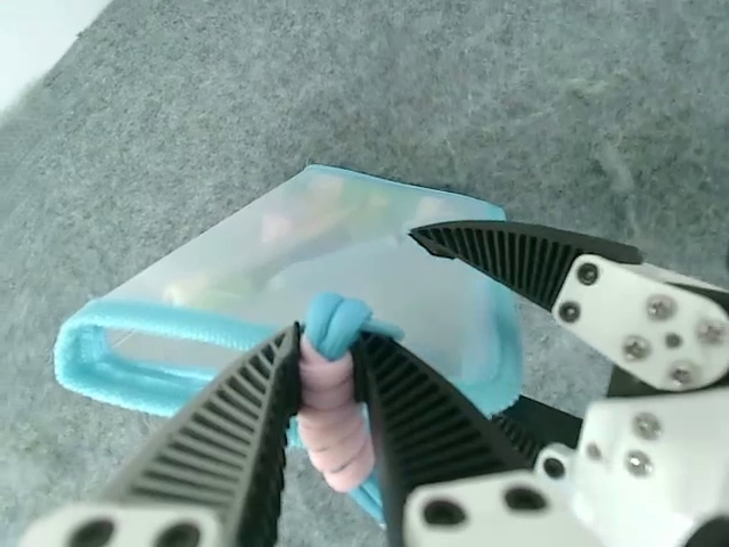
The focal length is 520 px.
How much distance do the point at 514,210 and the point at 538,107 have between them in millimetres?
59

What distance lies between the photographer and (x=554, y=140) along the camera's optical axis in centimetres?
29.4

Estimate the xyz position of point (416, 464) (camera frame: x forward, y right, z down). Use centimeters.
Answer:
(8.6, 1.0, 3.2)

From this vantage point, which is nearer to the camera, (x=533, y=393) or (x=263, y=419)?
(x=263, y=419)

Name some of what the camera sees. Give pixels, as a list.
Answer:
- translucent blue-trimmed pouch (343, 244)

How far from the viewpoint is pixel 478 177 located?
0.990 ft

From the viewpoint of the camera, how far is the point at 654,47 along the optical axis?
0.941ft

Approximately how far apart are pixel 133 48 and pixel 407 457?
1.121 ft

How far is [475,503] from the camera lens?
74 millimetres

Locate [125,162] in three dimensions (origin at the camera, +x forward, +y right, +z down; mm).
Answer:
(332, -146, -69)

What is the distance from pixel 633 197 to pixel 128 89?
0.31 metres

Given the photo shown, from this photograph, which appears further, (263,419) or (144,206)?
(144,206)

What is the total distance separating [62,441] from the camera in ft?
1.05

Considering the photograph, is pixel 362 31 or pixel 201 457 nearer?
pixel 201 457

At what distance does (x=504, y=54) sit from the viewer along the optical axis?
0.30 meters

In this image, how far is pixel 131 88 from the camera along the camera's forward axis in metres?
0.34

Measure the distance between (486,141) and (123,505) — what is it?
0.27 m

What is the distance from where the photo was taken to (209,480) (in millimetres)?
82
